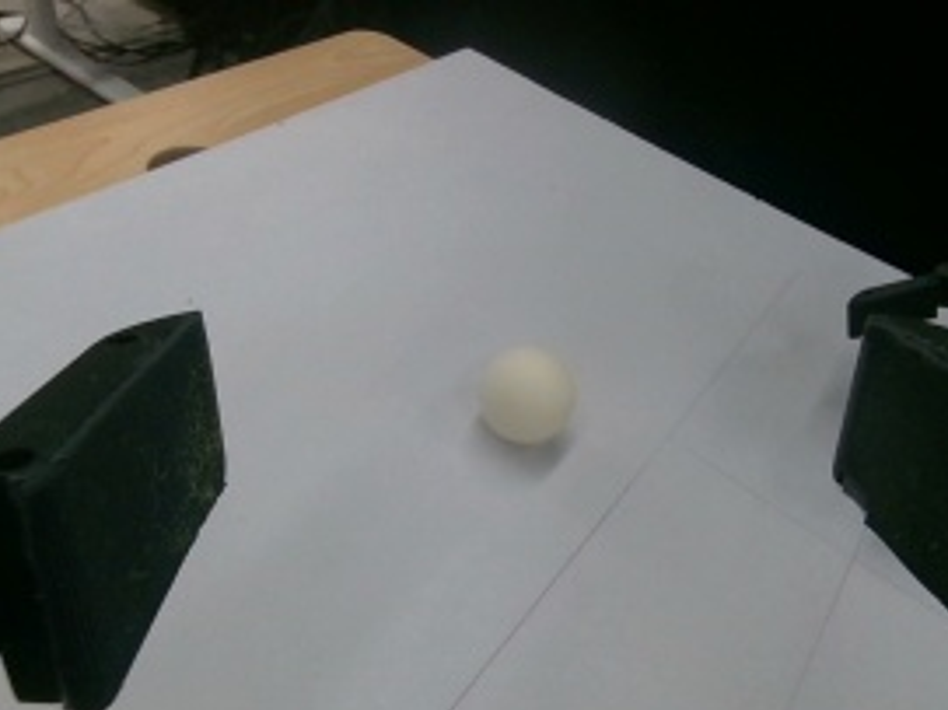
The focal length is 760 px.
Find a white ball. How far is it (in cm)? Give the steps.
Pixel: (526, 393)
Opposite edges: (480, 395), (575, 395)
Apparent size = 575 − 480 = 95 px
Actual size ≈ 3.8 cm
Distance from the camera = focal length × actual size ÷ apparent size = 760 × 3.8 ÷ 95 = 30.4 cm
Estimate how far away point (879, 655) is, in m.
0.289
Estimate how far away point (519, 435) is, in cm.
30.6
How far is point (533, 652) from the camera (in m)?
0.262
